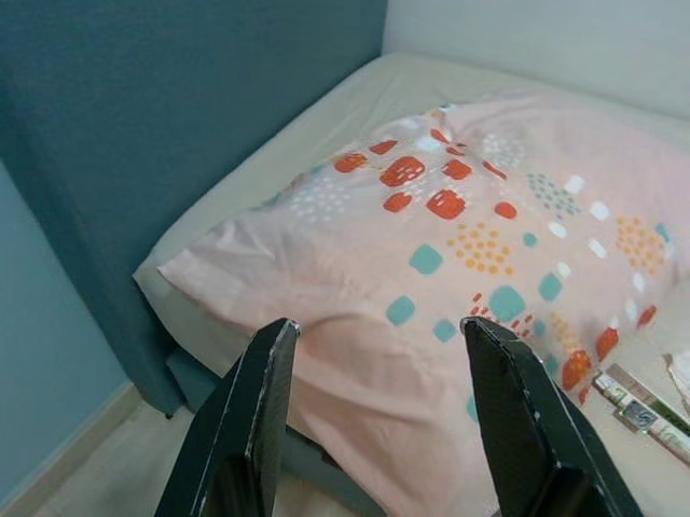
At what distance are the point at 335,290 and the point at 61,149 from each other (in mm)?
323

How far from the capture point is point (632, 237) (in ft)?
1.44

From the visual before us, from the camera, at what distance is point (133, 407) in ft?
2.73

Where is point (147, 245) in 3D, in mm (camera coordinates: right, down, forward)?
(-283, -17, 600)

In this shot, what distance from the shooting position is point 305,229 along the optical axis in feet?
1.33

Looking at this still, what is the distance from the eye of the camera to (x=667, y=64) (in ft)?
2.82

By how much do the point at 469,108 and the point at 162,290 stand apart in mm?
453

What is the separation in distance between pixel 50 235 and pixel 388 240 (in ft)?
1.45

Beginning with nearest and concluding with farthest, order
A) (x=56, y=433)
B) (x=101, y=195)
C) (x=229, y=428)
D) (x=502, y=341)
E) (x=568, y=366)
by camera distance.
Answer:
(x=229, y=428) < (x=502, y=341) < (x=568, y=366) < (x=101, y=195) < (x=56, y=433)

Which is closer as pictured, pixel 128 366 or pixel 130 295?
pixel 130 295

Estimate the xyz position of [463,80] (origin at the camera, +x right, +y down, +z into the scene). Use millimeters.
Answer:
(241, -387, 951)

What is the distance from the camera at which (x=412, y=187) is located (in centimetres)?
42.2

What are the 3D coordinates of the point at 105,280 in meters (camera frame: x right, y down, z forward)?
(-0.322, 0.030, 0.565)

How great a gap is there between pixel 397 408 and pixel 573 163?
0.34 m

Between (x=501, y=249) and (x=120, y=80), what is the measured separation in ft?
1.42

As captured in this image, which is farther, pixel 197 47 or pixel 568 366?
pixel 197 47

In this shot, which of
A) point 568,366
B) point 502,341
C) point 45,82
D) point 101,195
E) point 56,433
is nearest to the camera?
point 502,341

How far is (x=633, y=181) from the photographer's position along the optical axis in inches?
19.42

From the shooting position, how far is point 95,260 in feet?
1.76

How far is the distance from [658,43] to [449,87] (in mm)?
399

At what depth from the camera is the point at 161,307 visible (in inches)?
23.21

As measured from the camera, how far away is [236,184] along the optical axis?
2.234 ft

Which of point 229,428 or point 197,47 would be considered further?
point 197,47
